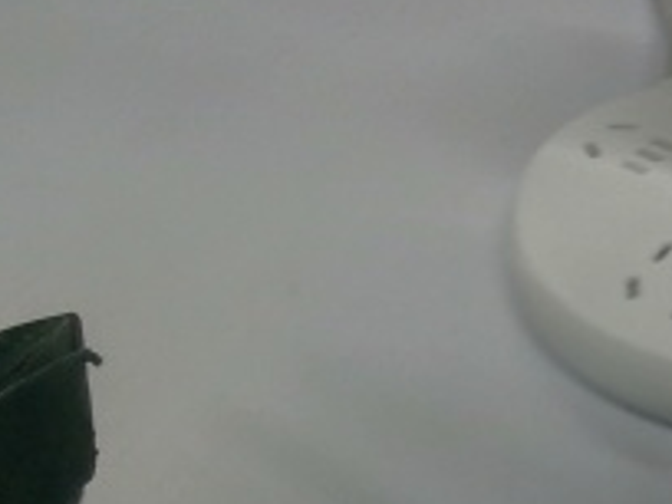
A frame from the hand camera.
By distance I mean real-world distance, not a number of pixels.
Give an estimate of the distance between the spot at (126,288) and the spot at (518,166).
14.7 cm.
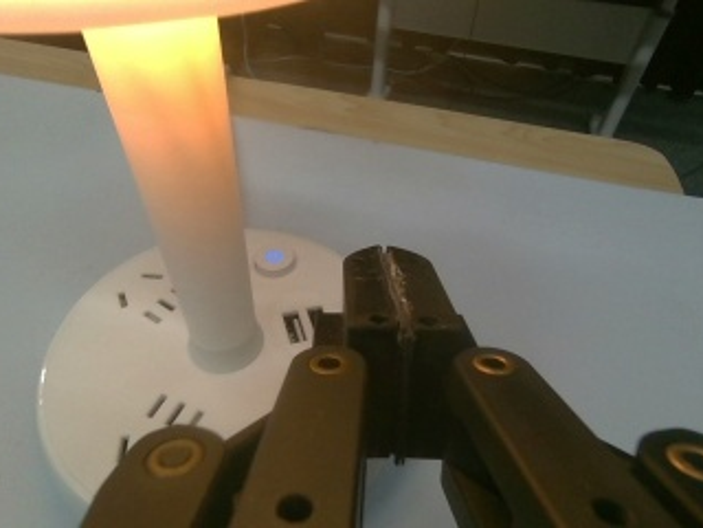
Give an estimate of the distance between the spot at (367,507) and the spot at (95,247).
16.9 cm.
